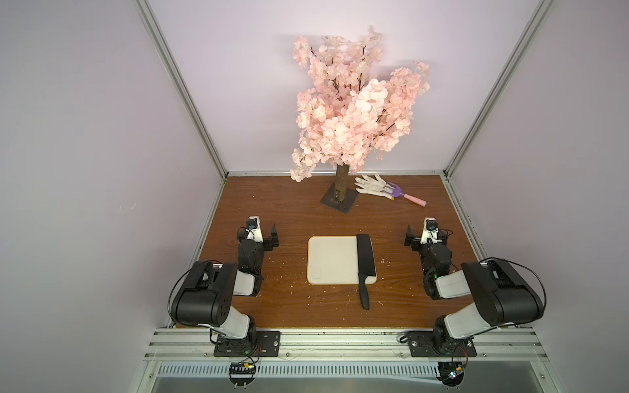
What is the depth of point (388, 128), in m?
0.77
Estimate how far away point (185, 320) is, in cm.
45.1
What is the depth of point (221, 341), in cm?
75.3
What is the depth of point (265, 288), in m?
0.88
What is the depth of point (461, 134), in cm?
108.7
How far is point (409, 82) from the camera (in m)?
0.72
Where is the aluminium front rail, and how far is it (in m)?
(509, 343), 0.758 m
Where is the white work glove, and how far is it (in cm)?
(365, 183), 118.7 cm
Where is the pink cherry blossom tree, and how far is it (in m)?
(347, 115), 0.617 m
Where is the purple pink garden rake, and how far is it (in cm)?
(397, 192), 113.6 cm
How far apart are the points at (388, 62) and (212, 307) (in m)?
0.89
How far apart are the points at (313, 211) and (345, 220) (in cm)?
15.6
